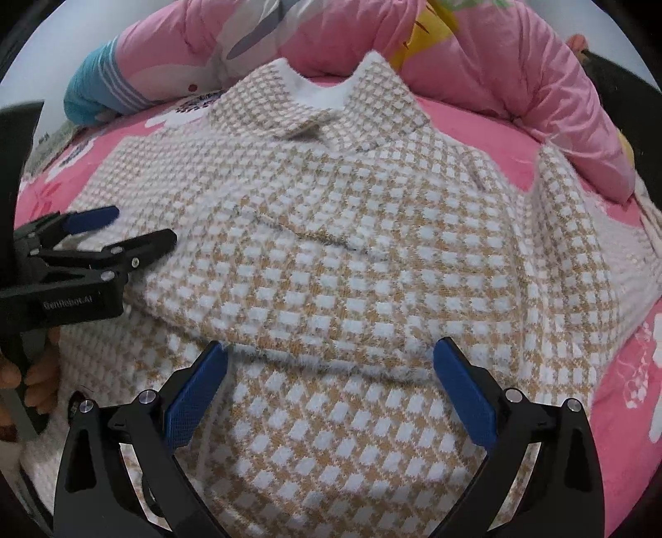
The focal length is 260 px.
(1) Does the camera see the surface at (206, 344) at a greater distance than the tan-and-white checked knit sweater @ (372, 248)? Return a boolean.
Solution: False
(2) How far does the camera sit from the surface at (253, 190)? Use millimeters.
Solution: About 155 mm
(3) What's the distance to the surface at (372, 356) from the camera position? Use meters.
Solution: About 0.104 m
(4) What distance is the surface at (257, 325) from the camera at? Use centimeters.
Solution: About 11.1 cm
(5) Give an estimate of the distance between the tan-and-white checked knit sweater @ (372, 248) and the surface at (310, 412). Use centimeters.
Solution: About 8.6 cm
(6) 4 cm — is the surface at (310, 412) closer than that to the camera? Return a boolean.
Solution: False
